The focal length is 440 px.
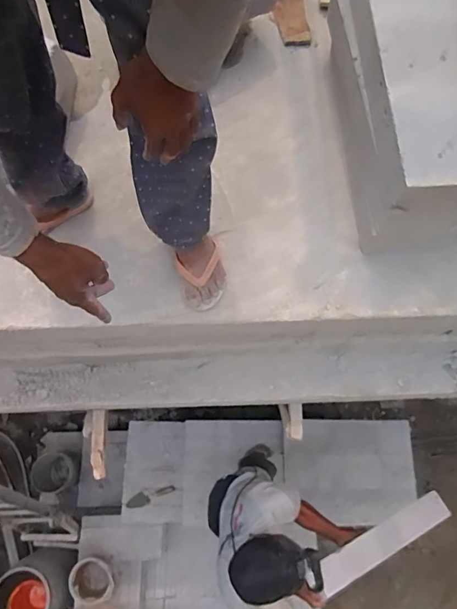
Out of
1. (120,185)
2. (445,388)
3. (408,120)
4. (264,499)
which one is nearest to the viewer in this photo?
(408,120)

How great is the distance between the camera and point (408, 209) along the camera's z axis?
827 millimetres

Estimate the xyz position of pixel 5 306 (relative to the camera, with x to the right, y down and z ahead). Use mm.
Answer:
(-505, 4, 1022)

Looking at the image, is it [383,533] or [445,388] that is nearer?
[445,388]

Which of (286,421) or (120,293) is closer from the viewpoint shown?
(120,293)

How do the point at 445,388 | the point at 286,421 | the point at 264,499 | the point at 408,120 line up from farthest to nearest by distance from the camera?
the point at 264,499
the point at 286,421
the point at 445,388
the point at 408,120

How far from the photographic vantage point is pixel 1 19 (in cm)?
56.4

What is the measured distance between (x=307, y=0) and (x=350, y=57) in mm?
436

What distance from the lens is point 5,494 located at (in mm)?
2494

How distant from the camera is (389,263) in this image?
3.408 ft

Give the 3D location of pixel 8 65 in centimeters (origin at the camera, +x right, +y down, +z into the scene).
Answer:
(-30.2, -33.0, 61.1)

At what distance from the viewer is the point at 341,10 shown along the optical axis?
1011 mm

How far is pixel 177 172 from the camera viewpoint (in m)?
0.766

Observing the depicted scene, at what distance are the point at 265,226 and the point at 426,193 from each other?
0.403 m

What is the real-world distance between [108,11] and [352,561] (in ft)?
6.020

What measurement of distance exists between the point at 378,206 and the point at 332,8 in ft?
1.788

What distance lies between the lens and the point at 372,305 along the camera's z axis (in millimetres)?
1006

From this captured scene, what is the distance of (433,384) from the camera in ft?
4.335

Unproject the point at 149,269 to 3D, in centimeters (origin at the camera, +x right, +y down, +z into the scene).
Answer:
(-18.7, -8.6, 105.8)

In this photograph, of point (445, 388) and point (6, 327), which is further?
point (445, 388)

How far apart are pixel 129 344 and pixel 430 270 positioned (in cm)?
79.1

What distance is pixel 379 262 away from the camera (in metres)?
1.042

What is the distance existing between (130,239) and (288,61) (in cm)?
69.3
